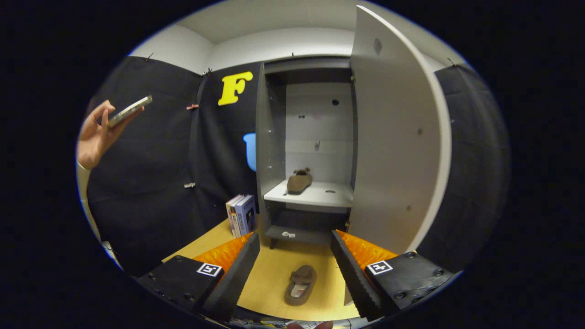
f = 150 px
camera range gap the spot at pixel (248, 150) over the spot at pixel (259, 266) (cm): 45
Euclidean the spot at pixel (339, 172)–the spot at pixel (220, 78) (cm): 116
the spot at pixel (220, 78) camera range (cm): 85
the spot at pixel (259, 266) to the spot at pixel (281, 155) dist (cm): 58
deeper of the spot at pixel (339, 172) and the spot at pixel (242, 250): spot at pixel (339, 172)
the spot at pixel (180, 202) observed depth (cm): 80
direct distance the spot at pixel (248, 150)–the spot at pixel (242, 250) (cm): 90
